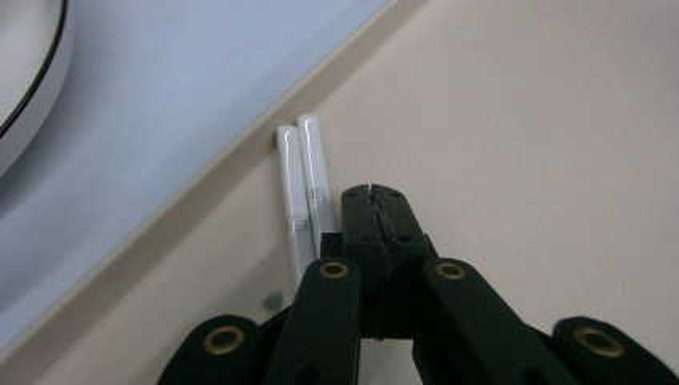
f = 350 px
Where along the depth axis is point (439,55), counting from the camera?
15.2 cm.
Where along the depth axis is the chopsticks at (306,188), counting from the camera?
12.1 cm.
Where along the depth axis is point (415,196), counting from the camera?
12.5 cm.
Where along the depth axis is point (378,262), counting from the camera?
7.4 cm.
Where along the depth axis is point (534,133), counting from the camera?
14.1 cm.
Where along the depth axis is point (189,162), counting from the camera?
12.4 cm.
